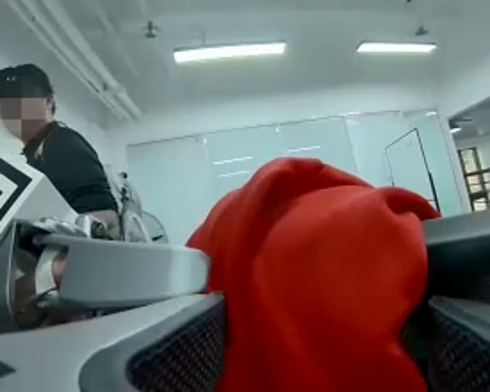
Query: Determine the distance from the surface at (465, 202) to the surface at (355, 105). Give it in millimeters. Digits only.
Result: 3089
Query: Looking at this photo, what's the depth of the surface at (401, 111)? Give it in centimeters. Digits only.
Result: 436.1
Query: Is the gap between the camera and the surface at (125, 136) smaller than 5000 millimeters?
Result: yes
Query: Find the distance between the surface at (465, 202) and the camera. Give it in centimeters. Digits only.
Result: 427.5
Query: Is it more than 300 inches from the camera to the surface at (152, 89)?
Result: no
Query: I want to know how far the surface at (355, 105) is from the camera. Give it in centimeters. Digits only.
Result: 435.0
